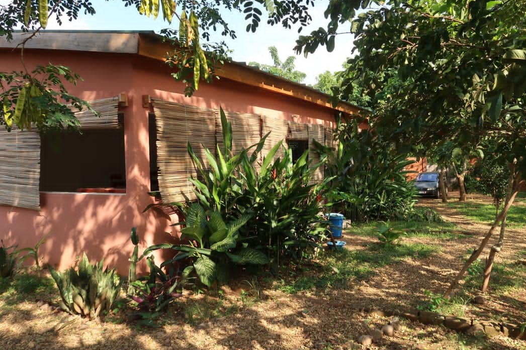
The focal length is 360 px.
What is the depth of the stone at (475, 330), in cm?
321.9
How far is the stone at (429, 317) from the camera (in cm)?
345.5
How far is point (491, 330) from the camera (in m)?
3.21
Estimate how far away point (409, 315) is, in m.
3.58
